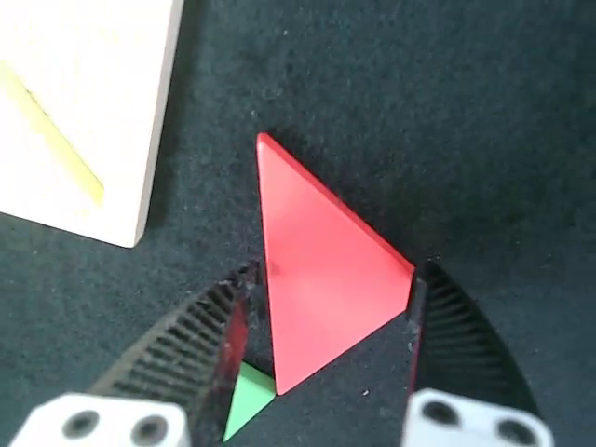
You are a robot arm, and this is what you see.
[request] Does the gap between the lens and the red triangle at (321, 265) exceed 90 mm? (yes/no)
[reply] yes
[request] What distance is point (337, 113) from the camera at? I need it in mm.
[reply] 112
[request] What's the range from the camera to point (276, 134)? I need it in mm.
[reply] 116
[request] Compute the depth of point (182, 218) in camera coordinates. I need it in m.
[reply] 0.130
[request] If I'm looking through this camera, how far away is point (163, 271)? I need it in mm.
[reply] 140
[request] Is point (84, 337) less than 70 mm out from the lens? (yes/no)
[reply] no
